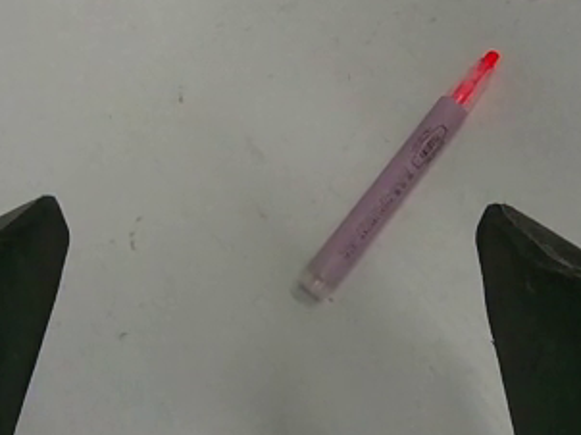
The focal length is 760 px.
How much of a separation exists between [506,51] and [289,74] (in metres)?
0.080

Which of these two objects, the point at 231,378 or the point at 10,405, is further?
the point at 231,378

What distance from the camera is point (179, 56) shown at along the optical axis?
0.291m

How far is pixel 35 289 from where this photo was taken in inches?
5.54

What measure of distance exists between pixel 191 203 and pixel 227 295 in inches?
1.45

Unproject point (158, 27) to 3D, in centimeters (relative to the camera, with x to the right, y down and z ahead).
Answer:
(-5.3, -7.6, 29.7)

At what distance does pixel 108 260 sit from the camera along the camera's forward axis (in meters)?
0.271

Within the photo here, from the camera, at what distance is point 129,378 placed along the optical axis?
0.842 ft

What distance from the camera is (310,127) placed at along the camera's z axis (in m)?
0.271

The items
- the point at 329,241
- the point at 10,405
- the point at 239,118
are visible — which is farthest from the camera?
the point at 239,118

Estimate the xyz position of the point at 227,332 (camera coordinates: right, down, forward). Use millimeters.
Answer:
(-21, 37, 255)

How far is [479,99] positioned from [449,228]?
49 mm

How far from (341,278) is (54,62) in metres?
0.148

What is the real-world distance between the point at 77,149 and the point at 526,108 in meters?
0.166

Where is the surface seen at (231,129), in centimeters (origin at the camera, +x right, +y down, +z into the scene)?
(-2.2, -3.3, 27.7)

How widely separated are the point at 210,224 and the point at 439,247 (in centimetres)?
7.9

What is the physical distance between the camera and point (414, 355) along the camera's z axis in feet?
0.791

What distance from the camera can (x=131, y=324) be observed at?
0.262 m

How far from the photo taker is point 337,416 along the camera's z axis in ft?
0.788

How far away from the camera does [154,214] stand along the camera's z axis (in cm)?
27.3

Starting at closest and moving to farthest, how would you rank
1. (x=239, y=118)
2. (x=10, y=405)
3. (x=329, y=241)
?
1. (x=10, y=405)
2. (x=329, y=241)
3. (x=239, y=118)

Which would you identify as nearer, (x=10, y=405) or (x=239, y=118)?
(x=10, y=405)

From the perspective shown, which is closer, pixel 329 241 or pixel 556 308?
pixel 556 308
